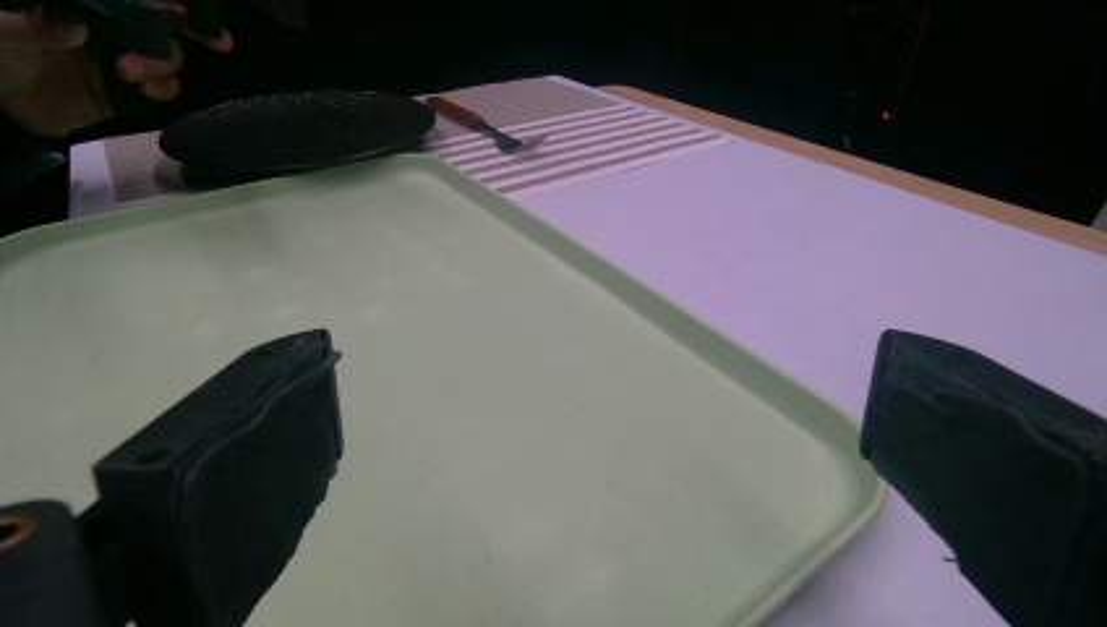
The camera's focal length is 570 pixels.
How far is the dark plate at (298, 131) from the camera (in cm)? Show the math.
Real span ≈ 20.1 cm
Opposite edges: (163, 150), (429, 112)
Span in pixels = √((429 − 163)² + (150 − 112)²) = 269 px
Distance from the camera = focal length × real span ÷ span in pixels = 570 × 20.1 ÷ 269 = 42.6 cm
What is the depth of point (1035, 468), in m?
0.064
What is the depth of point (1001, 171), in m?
1.246
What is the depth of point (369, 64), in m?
0.660
